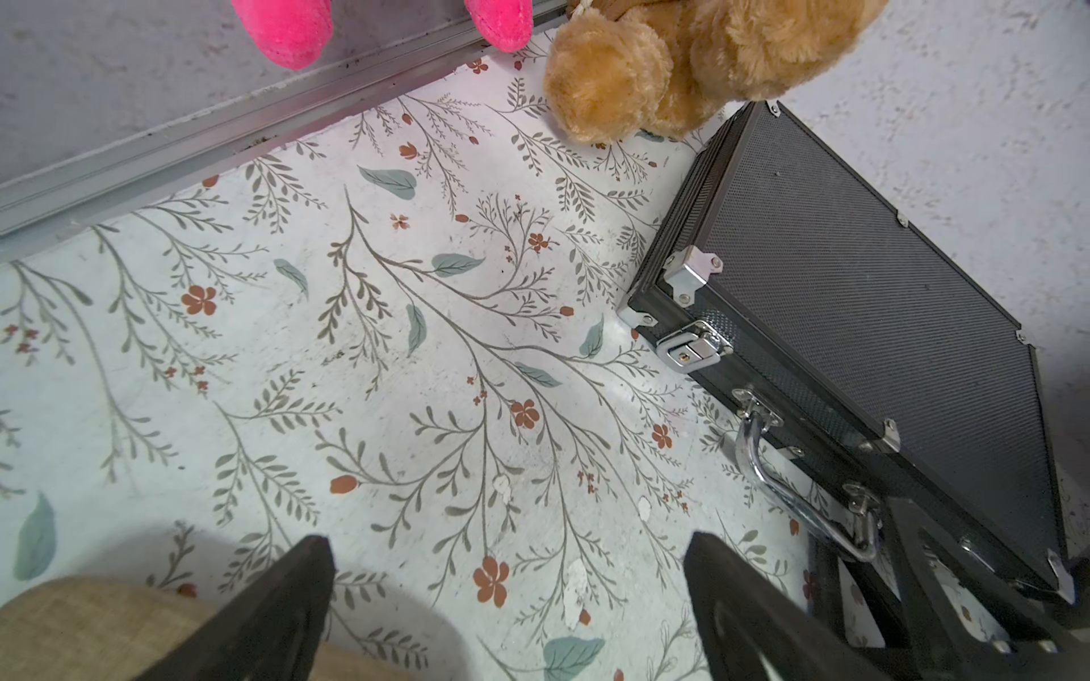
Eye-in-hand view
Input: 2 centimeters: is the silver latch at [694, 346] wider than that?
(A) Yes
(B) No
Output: A
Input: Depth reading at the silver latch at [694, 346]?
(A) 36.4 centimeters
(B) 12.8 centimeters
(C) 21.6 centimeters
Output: C
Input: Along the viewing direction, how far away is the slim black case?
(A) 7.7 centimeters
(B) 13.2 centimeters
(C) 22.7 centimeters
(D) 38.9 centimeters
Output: C
